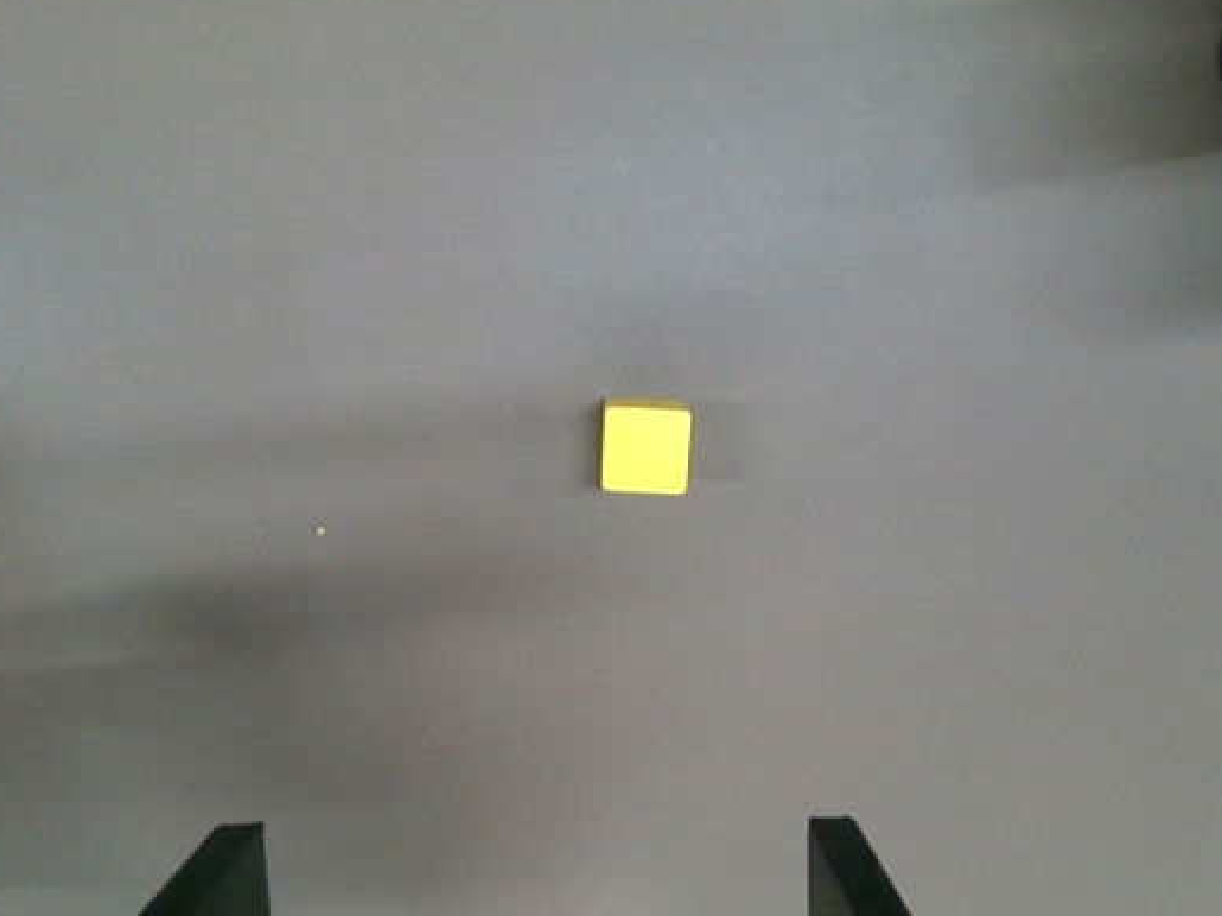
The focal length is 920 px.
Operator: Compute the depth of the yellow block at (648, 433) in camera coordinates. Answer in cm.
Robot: roughly 52.4cm
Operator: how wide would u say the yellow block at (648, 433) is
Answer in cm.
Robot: roughly 4.9cm
